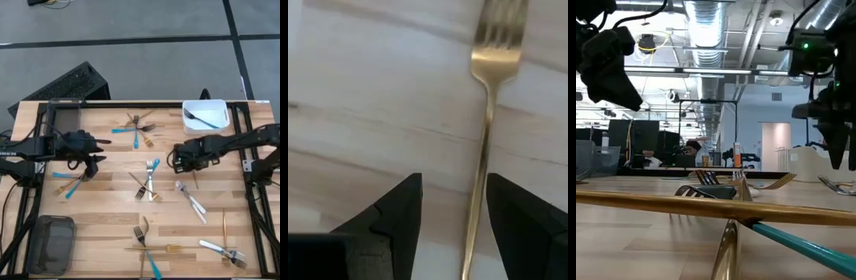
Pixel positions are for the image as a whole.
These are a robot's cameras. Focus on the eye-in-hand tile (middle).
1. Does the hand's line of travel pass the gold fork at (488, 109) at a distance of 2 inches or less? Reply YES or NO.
YES
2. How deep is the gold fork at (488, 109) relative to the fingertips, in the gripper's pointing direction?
0.036 meters or so.
